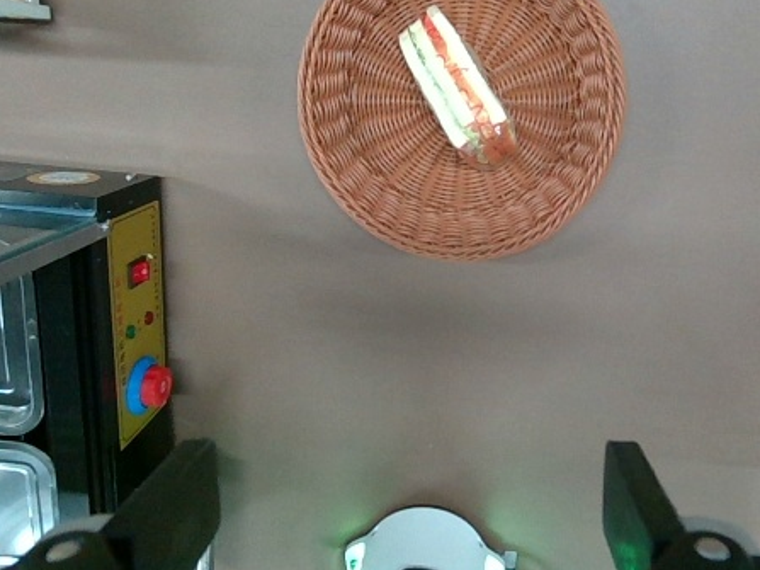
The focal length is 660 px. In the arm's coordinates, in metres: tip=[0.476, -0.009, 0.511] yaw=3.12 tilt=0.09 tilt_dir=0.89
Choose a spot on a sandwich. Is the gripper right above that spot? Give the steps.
Sandwich: pixel (456, 85)
Going straight down, the gripper lands at: (476, 175)
Gap right in the picture ≈ -0.013 m
Gap up in the picture ≈ 0.087 m
Picture right, in the arm's axes = (cos(yaw), sin(yaw)) = (cos(3.12), sin(3.12)) = (-1.000, 0.022)
Picture up, in the arm's axes = (-sin(yaw), cos(yaw)) = (-0.022, -1.000)
Move = gap right × picture right + gap up × picture up = -0.013 × (-1.000, 0.022) + 0.087 × (-0.022, -1.000) = (0.011, -0.087) m
New position = tip + move = (0.476, -0.009) + (0.011, -0.087) = (0.487, -0.096) m
Distance to move = √(0.011² + (-0.087)²) = 0.088 m
Lined up (within 0.02 m)? 0.088 ≥ 0.02, so no
